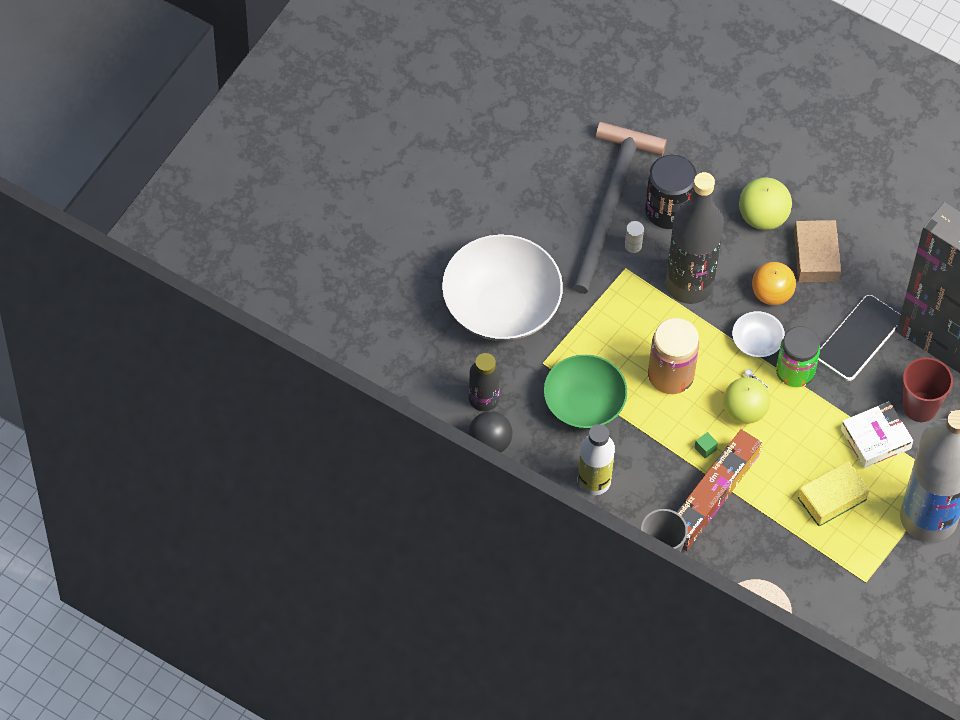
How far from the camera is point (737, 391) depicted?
518.7cm

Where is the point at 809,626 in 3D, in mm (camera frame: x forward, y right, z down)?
(4516, 434, 351)

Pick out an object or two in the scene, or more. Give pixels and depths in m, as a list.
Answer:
- hammer [612, 193]: 5.400 m
- cylinder [634, 237]: 5.336 m

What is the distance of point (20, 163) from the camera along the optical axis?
580.7cm

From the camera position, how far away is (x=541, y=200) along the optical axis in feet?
17.79

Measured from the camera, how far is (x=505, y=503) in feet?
15.43

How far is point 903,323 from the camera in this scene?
528.4cm

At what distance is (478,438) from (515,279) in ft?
1.03

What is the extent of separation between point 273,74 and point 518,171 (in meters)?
0.43

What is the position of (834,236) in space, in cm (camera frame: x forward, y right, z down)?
(536.1, 55.4, -19.3)

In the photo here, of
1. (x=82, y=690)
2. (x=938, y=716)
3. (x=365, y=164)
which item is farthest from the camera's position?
(x=82, y=690)

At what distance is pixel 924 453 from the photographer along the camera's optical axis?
494.8 cm

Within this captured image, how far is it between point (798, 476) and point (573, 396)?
0.36 metres

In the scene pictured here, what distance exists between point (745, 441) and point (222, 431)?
0.79 meters

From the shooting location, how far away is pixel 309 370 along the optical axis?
4.71 meters

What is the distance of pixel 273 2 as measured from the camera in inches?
244.63

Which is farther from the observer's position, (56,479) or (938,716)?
(56,479)
